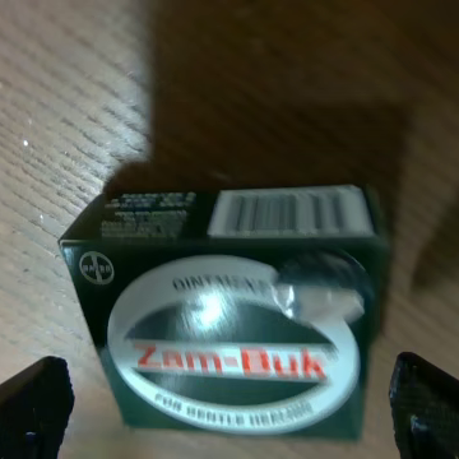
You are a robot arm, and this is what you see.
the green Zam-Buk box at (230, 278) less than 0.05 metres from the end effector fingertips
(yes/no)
Yes
